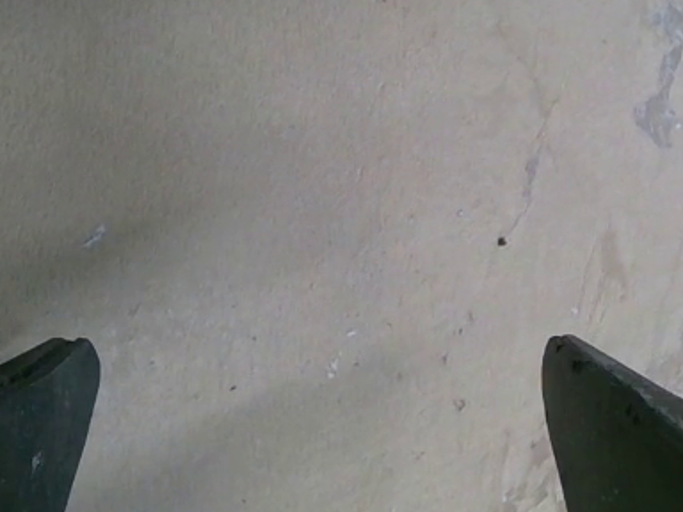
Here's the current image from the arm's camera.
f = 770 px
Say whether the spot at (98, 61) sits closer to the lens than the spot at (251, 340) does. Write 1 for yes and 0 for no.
1
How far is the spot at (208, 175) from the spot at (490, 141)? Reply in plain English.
It's about 4.0 inches.
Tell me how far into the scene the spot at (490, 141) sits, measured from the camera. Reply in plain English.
9.6 inches, roughly.
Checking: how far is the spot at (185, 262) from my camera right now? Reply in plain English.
Looks like 7.2 inches.
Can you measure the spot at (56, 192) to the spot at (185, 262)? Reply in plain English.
Just about 1.4 inches.
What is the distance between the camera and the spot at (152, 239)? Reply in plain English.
The spot at (152, 239) sits about 6.9 inches away.
